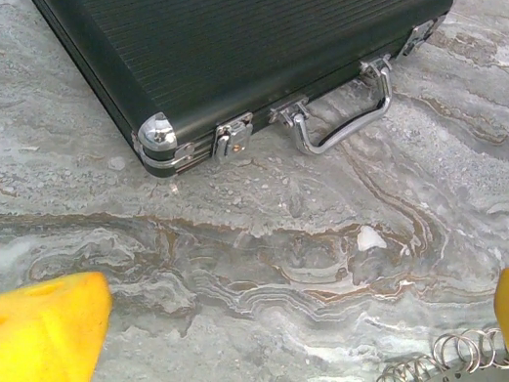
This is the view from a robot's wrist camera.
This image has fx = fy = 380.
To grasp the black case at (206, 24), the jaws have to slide left.
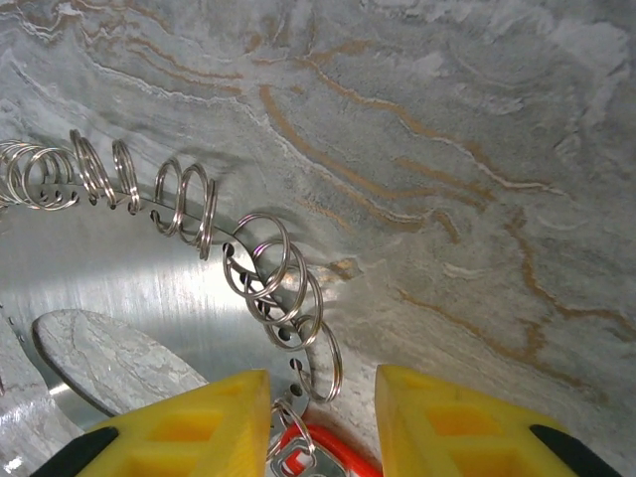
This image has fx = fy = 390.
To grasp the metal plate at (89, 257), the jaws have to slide left.
